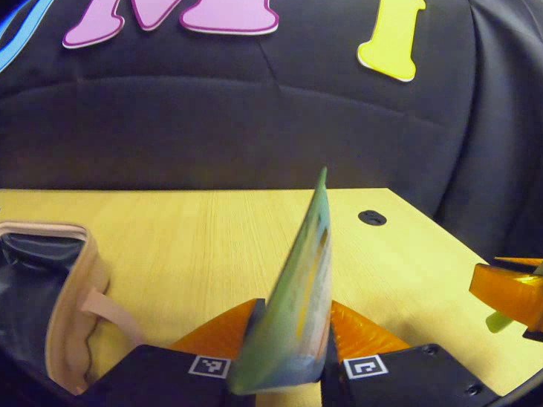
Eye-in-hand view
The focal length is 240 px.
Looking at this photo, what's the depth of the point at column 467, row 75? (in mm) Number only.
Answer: 379
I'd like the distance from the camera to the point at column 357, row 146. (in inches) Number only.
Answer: 17.6
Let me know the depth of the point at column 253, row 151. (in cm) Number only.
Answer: 40.8
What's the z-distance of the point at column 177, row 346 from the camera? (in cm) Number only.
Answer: 8.0
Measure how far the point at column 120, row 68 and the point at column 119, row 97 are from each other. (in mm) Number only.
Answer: 55
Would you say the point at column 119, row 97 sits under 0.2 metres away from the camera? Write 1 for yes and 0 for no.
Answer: 0
